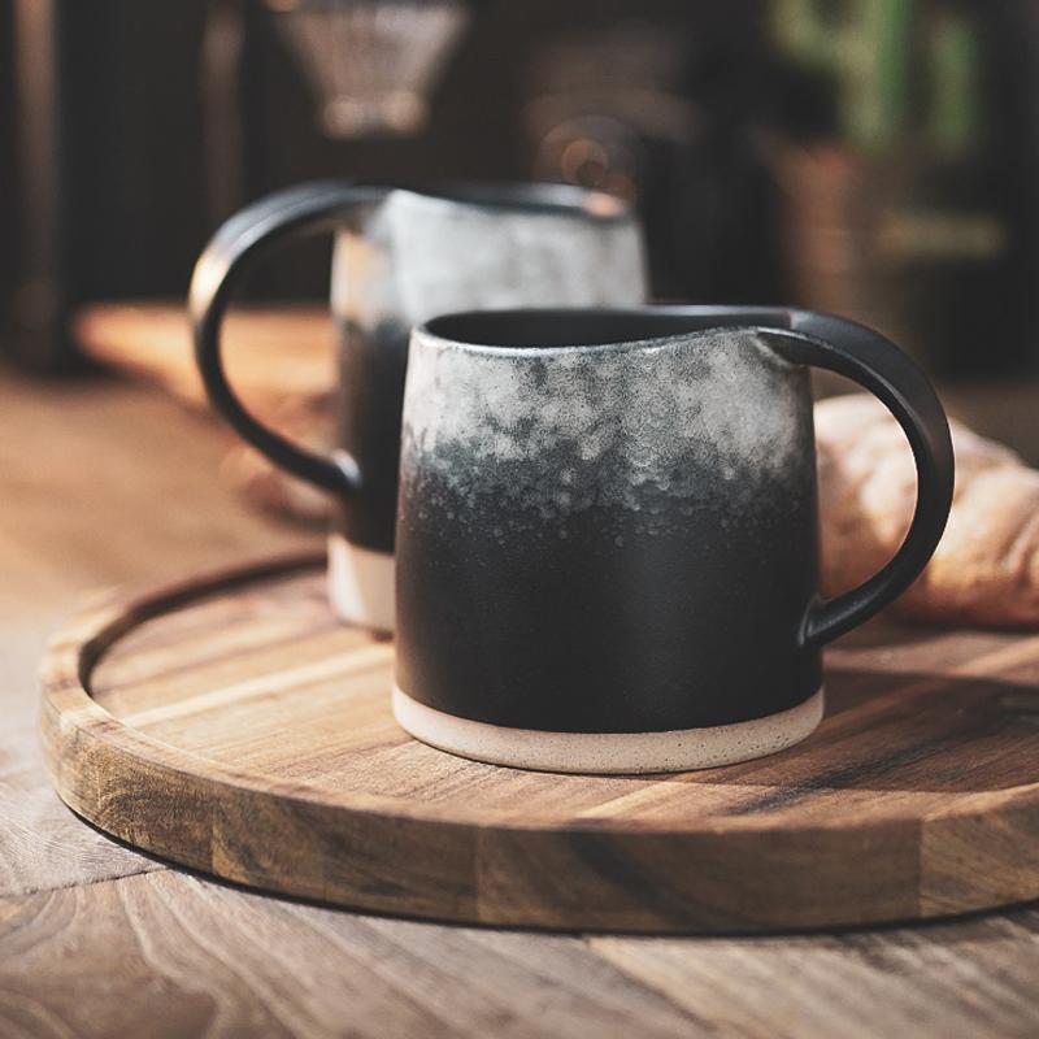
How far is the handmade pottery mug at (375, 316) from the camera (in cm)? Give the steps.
Edge pixels: (189, 299), (647, 299)
True size ≈ 11.0 cm
Apparent size = 647 − 189 = 458 px
Focal length ≈ 2740 px
Distance = focal length × true size ÷ apparent size = 2740 × 11.0 ÷ 458 = 65.8 cm
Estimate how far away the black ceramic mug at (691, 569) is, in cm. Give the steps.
Edge pixels: (396, 531), (945, 531)
True size ≈ 11.0 cm
Apparent size = 945 − 396 = 549 px
Distance = focal length × true size ÷ apparent size = 2740 × 11.0 ÷ 549 = 54.9 cm
